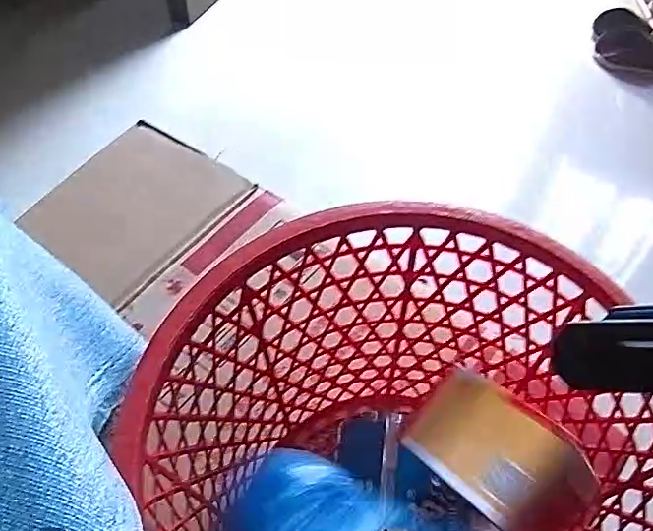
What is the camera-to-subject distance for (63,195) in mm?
437

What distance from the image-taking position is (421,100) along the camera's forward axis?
3.886ft

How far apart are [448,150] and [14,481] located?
1042 millimetres

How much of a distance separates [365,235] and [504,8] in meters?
1.43

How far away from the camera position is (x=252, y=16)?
137.4cm

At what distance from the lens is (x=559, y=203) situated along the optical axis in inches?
40.69

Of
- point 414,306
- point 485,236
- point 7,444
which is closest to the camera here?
point 7,444

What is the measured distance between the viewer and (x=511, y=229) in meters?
0.27

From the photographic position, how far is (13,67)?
1295 millimetres

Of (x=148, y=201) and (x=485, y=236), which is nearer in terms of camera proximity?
(x=485, y=236)

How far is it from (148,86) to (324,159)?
437mm

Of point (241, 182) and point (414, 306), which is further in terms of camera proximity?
point (241, 182)

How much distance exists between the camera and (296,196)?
101.8 centimetres

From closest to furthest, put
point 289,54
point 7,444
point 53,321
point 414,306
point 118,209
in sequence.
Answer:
point 7,444, point 53,321, point 414,306, point 118,209, point 289,54

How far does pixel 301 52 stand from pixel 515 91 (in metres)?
0.46

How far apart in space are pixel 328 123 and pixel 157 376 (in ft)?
3.18

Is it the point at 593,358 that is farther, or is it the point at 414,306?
the point at 414,306

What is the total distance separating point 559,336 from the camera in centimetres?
15.8

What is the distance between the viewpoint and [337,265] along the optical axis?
288mm

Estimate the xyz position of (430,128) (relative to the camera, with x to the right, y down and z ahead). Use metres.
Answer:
(0.203, -0.267, 1.135)

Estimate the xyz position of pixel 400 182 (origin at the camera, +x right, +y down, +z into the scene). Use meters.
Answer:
(0.131, -0.146, 1.045)

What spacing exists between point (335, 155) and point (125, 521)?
96.9 cm

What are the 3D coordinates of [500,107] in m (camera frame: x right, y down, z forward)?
(0.362, -0.333, 1.186)
